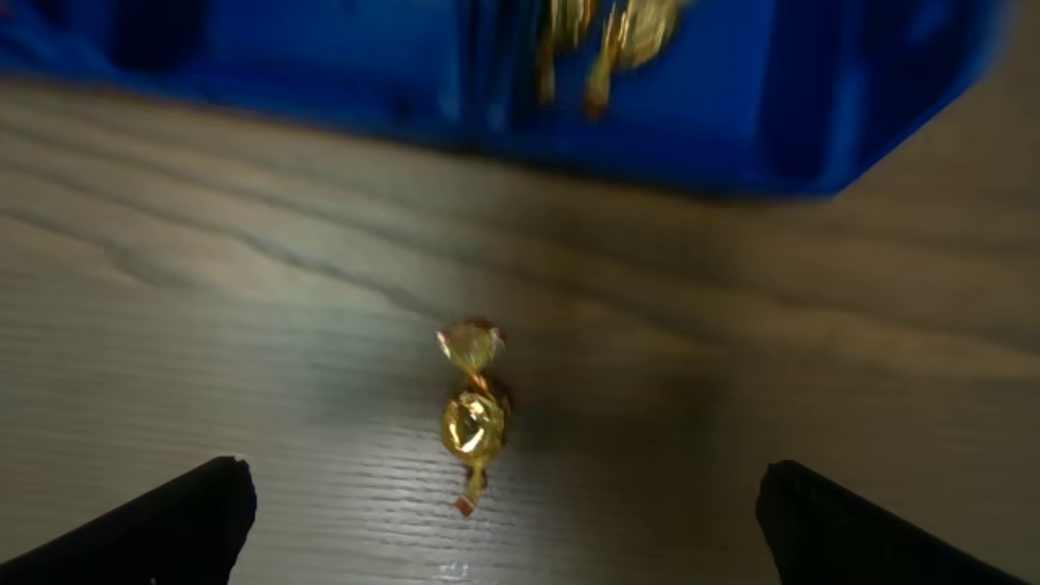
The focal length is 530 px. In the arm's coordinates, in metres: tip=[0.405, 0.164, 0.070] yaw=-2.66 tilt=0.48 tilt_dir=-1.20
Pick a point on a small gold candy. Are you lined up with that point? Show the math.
Small gold candy: at (468, 416)
Spot straight below the gripper: (506, 382)
Error right in the picture ≈ -0.013 m
Error up in the picture ≈ -0.009 m
Picture right, in the arm's axes = (cos(yaw), sin(yaw)) = (cos(-2.66), sin(-2.66)) = (-0.886, -0.463)
Picture up, in the arm's axes = (-sin(yaw), cos(yaw)) = (0.463, -0.886)
Move = error right · picture right + error up · picture up = -0.013 · (-0.886, -0.463) + (-0.009) · (0.463, -0.886) = (0.007, 0.014) m
Goal = tip + move = (0.405, 0.164) + (0.007, 0.014) = (0.412, 0.178) m
Distance to move = √(0.007² + 0.014²) = 0.016 m
Lined up (within 0.02 m)? 0.016 < 0.02, so yes
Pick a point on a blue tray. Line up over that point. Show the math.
Blue tray: at (780, 114)
Spot straight below the gripper: (506, 382)
Error right in the picture ≈ 0.082 m
Error up in the picture ≈ 0.088 m
Picture right, in the arm's axes = (cos(yaw), sin(yaw)) = (cos(-2.66), sin(-2.66)) = (-0.886, -0.463)
Picture up, in the arm's axes = (-sin(yaw), cos(yaw)) = (0.463, -0.886)
Move = error right · picture right + error up · picture up = 0.082 · (-0.886, -0.463) + 0.088 · (0.463, -0.886) = (-0.032, -0.116) m
Goal = tip + move = (0.405, 0.164) + (-0.032, -0.116) = (0.373, 0.048) m
Distance to move = √((-0.032)² + (-0.116)²) = 0.120 m
Already lined up (within 0.02 m)? 0.120 ≥ 0.02, so no
